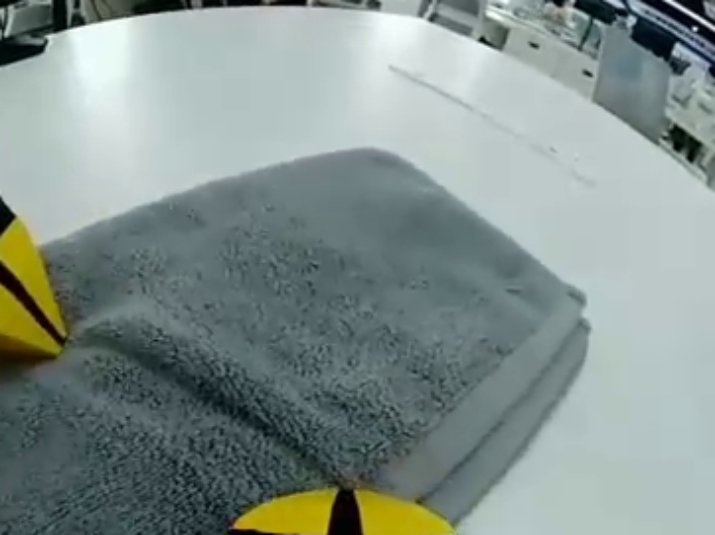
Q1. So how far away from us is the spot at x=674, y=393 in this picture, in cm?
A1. 18.2 centimeters

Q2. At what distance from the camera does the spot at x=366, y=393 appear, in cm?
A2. 13.1 centimeters

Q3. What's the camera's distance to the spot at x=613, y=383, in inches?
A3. 7.0 inches

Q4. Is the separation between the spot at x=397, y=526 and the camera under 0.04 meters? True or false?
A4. false

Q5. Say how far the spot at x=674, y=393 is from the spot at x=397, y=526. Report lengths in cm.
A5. 20.3 centimeters

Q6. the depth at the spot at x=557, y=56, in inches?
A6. 87.7 inches

